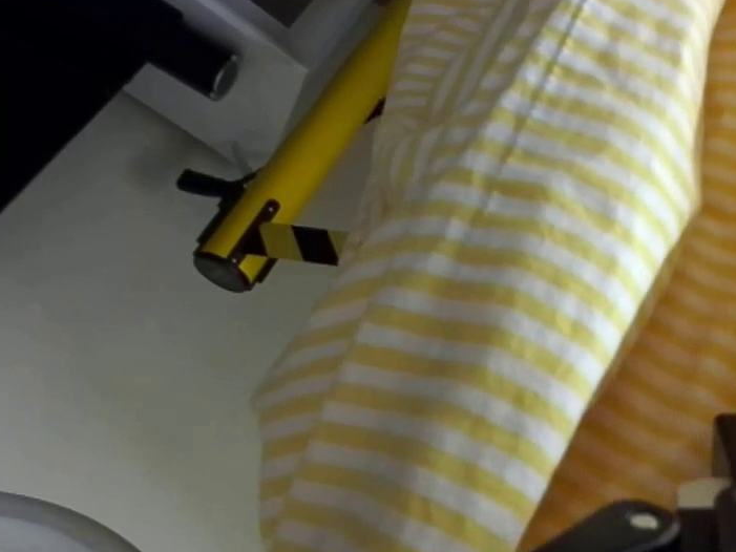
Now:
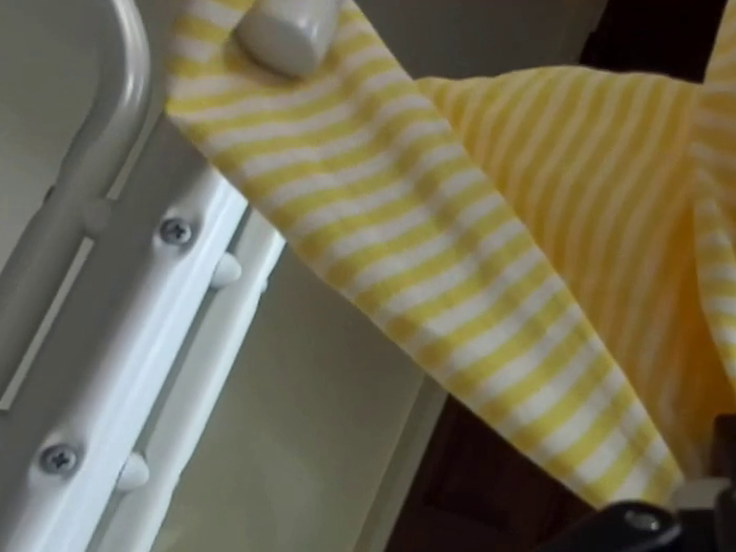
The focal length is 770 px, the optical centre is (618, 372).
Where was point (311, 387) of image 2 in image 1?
out of view
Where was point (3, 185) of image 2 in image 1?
[131, 515]
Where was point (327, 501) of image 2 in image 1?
out of view
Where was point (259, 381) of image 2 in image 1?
out of view
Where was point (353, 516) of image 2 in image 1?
out of view
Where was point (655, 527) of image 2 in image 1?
on the gripper
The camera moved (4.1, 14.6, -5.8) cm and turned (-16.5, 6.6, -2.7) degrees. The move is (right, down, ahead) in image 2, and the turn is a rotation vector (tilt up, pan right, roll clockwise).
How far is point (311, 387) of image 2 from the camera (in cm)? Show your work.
Match in image 1: out of view, so can't triangulate
Depth ≈ 156.5 cm
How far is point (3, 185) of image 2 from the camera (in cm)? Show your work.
Match in image 1: (131, 515)
Lens distortion: small
With the camera's turn undone = (131, 515) rotated by (16.5, -6.6, 2.7) degrees = (-1, 267)
Parallax in y = 267 - 185 = 82 px
Pixels from centre = 267 - 372 = -105 px
Depth = (focal length × move down - pixels from centre × move ahead) / parallax = (770 × 14.6 - (-105) × (-5.8)) / 82 = (11242 - 609) / 82 = 10633 / 82 = 129.7 cm
